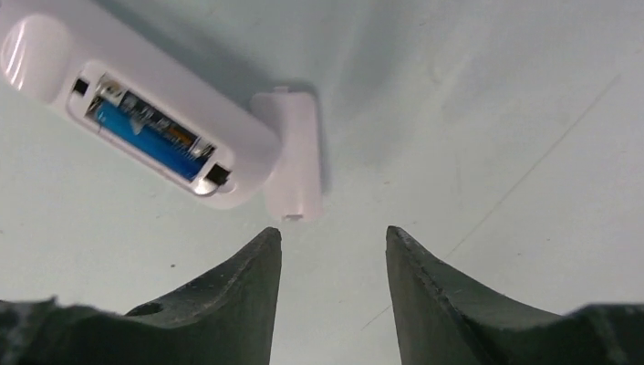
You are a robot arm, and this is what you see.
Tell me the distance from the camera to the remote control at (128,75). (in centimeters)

13.9 centimeters

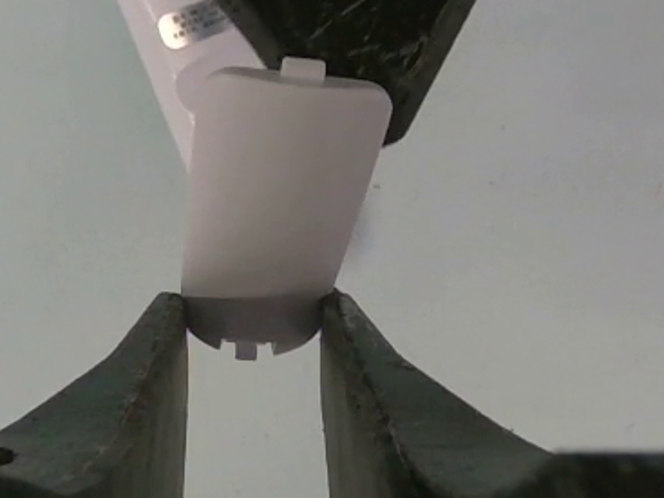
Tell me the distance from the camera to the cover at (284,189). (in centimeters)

12.4 centimeters

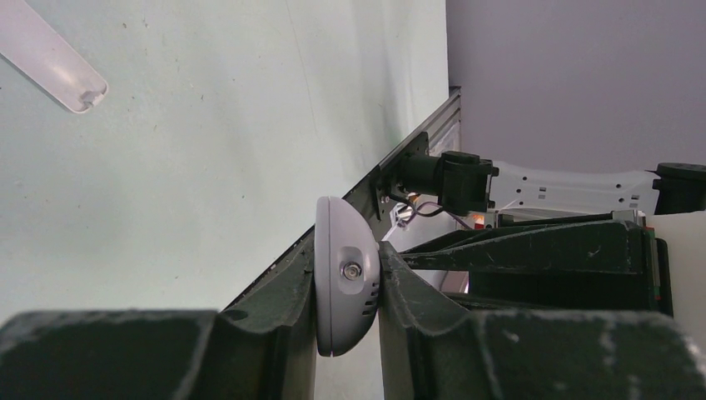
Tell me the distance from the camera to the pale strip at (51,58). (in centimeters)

19.6 centimeters

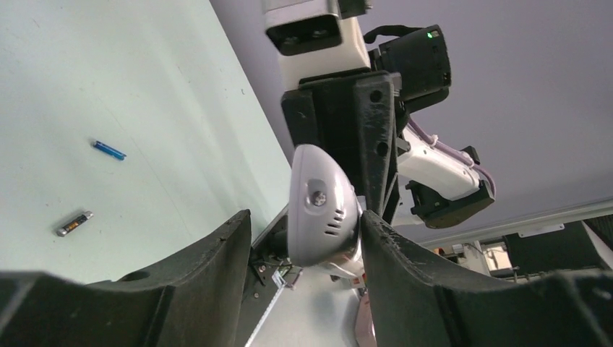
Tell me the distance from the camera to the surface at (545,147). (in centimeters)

75.4 centimeters

